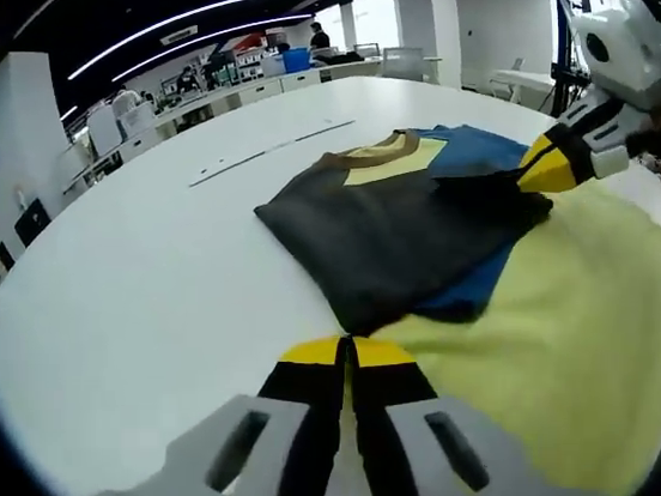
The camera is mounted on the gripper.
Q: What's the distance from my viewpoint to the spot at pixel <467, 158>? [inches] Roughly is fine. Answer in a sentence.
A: It's 9 inches away.
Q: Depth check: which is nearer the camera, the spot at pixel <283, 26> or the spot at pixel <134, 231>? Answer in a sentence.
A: The spot at pixel <134, 231> is nearer.
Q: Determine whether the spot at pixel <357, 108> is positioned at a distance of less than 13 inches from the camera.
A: no
